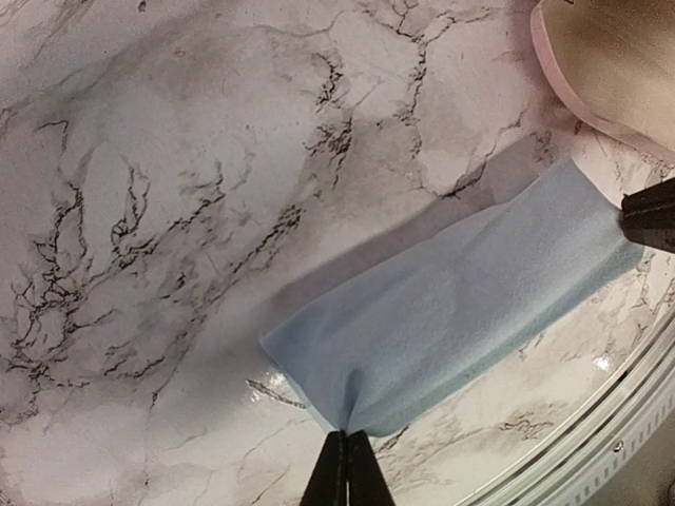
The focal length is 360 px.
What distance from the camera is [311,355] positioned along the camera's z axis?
0.108 m

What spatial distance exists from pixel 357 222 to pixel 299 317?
39 millimetres

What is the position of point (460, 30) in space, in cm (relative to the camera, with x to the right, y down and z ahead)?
(4.6, -9.2, 11.7)

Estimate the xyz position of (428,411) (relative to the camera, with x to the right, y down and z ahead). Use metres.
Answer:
(0.037, 0.066, 0.144)

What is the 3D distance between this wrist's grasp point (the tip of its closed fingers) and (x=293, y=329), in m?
0.045

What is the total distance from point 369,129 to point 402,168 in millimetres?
18

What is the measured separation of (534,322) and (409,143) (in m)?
0.074

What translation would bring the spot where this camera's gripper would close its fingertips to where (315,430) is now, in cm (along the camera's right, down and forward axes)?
(-1.3, 1.7, 4.3)

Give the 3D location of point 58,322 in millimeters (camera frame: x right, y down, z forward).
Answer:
(-113, 25, 109)

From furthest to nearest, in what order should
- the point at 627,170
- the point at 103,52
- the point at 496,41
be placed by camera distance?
the point at 627,170
the point at 496,41
the point at 103,52

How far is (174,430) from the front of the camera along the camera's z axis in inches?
4.93

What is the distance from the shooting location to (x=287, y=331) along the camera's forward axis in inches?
4.83

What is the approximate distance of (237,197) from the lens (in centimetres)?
11.5

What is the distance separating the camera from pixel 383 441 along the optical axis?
143 mm

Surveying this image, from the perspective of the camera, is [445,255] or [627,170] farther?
[627,170]

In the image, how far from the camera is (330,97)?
0.114 meters

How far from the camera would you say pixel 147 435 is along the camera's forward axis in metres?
0.124

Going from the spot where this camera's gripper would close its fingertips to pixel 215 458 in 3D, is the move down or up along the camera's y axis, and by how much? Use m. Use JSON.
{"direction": "down", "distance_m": 0.032}

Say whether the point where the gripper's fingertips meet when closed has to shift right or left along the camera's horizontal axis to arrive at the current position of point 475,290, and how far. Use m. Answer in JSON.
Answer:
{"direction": "right", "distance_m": 0.039}

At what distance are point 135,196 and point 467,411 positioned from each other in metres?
0.164

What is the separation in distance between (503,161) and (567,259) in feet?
0.171

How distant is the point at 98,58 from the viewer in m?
0.095

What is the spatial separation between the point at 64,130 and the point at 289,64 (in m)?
0.087

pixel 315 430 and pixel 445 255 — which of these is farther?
pixel 315 430

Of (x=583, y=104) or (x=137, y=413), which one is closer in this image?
(x=583, y=104)

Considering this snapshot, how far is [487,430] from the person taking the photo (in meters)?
0.154

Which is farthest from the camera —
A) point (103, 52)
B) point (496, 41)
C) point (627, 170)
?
point (627, 170)
